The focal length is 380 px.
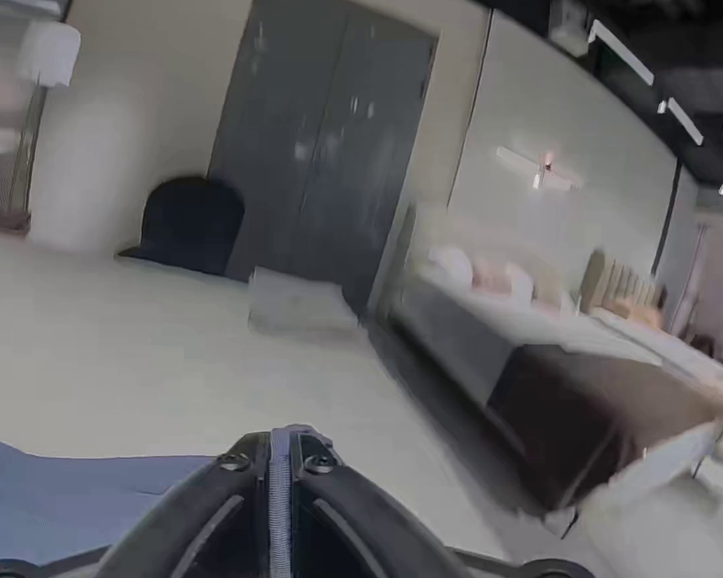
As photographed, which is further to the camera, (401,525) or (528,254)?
(528,254)

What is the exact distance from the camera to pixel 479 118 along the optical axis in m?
2.860

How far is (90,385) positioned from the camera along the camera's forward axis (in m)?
0.464

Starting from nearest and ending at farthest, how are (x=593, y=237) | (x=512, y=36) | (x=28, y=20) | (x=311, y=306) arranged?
(x=311, y=306) < (x=28, y=20) < (x=512, y=36) < (x=593, y=237)

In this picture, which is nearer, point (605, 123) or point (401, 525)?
point (401, 525)

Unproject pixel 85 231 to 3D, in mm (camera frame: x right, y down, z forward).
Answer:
(-1927, -402, 2152)

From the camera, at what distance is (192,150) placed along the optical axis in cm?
228.8

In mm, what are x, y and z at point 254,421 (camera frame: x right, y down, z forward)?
(-163, 212, 559)

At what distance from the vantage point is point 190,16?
1.965 metres

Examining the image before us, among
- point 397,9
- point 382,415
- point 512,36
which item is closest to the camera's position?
point 382,415

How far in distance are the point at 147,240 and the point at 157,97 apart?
1.276 meters

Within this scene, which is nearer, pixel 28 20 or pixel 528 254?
pixel 28 20

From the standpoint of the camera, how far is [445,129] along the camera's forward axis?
2836 mm

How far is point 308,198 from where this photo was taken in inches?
105.59

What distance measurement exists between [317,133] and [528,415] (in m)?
2.212

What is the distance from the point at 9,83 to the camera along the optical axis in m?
1.330

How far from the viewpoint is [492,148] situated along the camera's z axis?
297.9cm

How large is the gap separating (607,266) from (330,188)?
3.139 metres

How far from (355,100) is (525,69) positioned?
1.678m

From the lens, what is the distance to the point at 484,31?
2.671m

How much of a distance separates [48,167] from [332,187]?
211.3 centimetres

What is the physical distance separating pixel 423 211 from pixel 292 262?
1.068m

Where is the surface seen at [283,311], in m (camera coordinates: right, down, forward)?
(-0.201, 0.060, 0.968)
